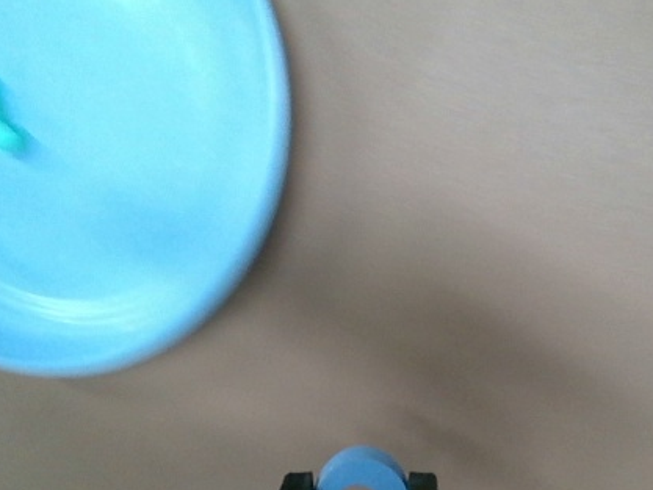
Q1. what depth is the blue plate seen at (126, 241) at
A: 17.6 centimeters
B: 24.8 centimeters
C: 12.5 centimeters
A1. B

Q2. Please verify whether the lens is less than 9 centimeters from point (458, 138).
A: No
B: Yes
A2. A

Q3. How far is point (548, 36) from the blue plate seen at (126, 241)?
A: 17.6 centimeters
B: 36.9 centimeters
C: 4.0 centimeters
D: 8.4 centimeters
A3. A

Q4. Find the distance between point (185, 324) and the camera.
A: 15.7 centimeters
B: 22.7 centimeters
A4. B

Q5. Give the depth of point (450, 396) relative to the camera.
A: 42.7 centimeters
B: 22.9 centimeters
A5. B

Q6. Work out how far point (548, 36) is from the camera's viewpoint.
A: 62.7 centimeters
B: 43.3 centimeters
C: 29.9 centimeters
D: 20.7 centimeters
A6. D

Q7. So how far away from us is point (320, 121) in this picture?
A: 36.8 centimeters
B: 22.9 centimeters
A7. B

